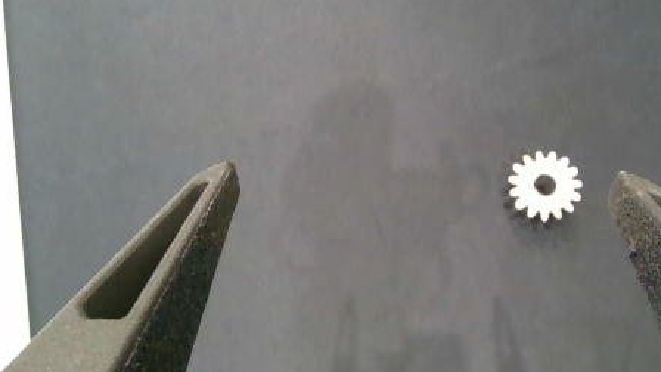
Looking at this photo, what's the depth of point x=375, y=368 in inches?
Answer:
13.0
Straight-line distance, point x=317, y=198 to point x=422, y=132 in inches?
Answer:
3.8
What depth would a depth sensor at the camera report for point x=317, y=198 in inches?
Answer:
14.6
Which object lies further away from the lens, point x=313, y=176 or point x=489, y=318?
Answer:
point x=313, y=176
what is distance of point x=422, y=132 to the camera
Report lengths in inches.
Answer:
14.6
Looking at this photo, what's the depth of point x=633, y=95 in inches?
Answer:
13.7
